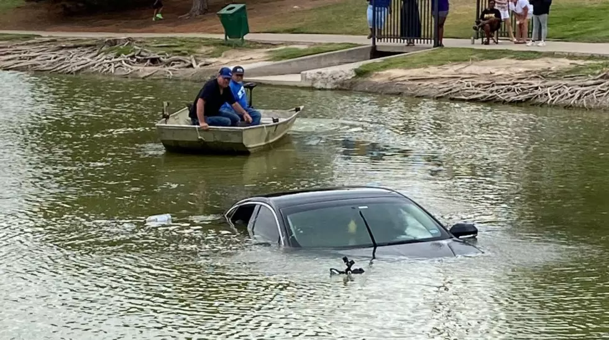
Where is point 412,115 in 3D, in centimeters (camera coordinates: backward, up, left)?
(-2533, 130, -258)

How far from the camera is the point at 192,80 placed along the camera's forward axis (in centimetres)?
3412

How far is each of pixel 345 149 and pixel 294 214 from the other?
31.0 ft

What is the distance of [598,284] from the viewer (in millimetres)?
11047

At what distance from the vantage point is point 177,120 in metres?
21.1

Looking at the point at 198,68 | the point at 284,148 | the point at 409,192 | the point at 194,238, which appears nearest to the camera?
the point at 194,238

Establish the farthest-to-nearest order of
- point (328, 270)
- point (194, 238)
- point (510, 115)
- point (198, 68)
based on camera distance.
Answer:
point (198, 68) → point (510, 115) → point (194, 238) → point (328, 270)

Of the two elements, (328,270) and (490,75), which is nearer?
(328,270)

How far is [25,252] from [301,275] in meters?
3.82

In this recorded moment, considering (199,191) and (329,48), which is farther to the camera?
(329,48)

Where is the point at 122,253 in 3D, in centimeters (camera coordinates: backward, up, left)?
(-1253, -99, 216)

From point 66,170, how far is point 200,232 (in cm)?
576

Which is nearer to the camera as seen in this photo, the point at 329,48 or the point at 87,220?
the point at 87,220

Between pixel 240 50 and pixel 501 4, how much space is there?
9124mm

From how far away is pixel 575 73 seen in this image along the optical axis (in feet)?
91.9

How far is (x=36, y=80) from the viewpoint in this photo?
1350 inches

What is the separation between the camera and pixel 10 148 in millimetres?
20906

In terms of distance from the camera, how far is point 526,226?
45.9 ft

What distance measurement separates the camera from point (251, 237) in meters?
12.4

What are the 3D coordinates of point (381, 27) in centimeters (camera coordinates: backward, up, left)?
(-3569, 483, -259)

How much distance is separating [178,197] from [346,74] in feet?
50.9

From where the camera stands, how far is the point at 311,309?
9930 mm

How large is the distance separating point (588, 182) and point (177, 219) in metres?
6.96
